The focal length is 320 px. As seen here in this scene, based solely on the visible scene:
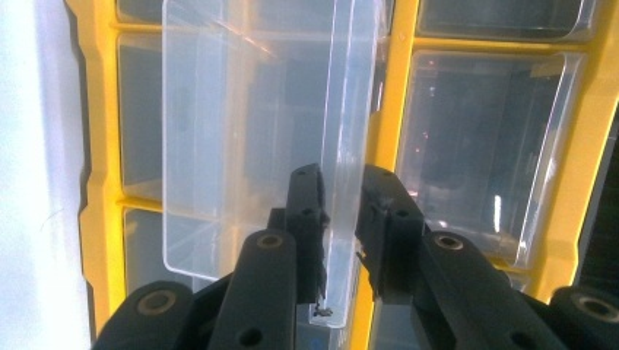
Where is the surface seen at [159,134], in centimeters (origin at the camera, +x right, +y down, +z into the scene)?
(-10.2, -2.7, 21.6)

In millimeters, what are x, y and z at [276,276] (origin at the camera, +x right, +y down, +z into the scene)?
(-6, 20, 63)

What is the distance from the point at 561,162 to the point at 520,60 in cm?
5.7

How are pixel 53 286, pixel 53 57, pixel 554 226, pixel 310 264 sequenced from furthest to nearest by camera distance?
pixel 53 286, pixel 53 57, pixel 554 226, pixel 310 264

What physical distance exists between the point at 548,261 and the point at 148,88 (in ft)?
0.853

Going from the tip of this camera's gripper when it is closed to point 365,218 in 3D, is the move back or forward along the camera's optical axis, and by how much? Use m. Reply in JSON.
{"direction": "back", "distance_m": 0.019}

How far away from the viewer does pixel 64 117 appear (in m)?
0.209

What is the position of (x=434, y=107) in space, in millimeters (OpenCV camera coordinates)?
(72, -38, 181)

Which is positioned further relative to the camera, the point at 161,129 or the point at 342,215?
the point at 161,129

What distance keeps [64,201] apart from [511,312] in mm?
260

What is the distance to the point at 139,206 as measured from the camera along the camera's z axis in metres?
0.224

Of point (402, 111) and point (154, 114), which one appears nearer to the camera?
point (402, 111)

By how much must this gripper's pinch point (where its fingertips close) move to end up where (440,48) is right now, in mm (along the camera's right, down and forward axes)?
(63, -75, 61)

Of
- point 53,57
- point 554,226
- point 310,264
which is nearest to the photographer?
point 310,264

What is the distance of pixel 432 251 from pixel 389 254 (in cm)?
1.3

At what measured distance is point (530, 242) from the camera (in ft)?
0.572

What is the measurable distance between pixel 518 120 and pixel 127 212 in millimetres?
262

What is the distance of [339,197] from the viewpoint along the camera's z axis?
100 mm

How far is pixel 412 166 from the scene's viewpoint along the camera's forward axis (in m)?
0.189

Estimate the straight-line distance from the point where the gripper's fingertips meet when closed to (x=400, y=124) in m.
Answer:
0.087

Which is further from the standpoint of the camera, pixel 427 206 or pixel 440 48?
pixel 427 206

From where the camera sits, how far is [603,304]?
0.060 m

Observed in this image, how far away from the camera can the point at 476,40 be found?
169 millimetres

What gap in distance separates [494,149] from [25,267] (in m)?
0.293

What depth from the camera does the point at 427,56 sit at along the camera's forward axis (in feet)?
0.578

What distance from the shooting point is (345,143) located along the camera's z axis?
95 mm

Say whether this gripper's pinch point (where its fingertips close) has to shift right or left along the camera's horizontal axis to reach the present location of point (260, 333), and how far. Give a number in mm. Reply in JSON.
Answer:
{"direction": "left", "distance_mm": 17}
